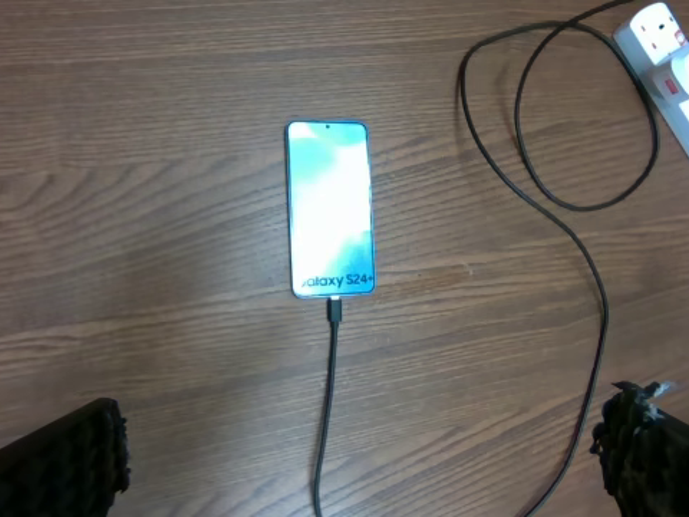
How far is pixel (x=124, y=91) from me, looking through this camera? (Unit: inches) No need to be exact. That's 15 inches.
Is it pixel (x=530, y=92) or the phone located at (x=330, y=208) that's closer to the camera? The phone located at (x=330, y=208).
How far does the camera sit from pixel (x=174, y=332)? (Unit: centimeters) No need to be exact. Somewhere near 39 centimeters.
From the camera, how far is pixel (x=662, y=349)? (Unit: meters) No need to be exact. About 0.51 meters.
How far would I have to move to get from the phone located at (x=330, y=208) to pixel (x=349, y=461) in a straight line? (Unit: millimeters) Looks like 230 millimeters.
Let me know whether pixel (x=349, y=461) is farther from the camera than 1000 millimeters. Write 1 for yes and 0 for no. 0
